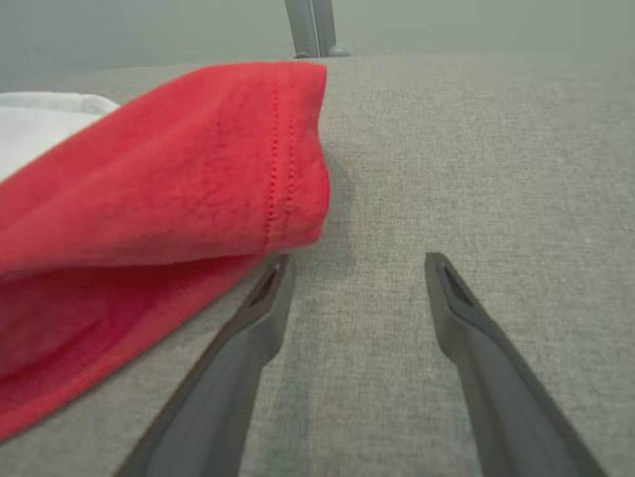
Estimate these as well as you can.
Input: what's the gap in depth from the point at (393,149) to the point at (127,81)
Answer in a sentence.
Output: Along the viewing axis, the point at (127,81) lies beyond the point at (393,149) by 111mm.
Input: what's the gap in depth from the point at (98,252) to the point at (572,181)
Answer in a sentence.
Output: Along the viewing axis, the point at (572,181) lies beyond the point at (98,252) by 53mm.
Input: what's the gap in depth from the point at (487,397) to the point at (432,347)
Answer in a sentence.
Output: Along the viewing axis, the point at (432,347) lies beyond the point at (487,397) by 44mm.
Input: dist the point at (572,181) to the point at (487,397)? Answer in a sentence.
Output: A straight line from the point at (572,181) to the point at (487,397) would be 133mm long.
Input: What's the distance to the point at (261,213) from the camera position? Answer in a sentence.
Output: Seen from the camera, the point at (261,213) lies at a depth of 100mm.
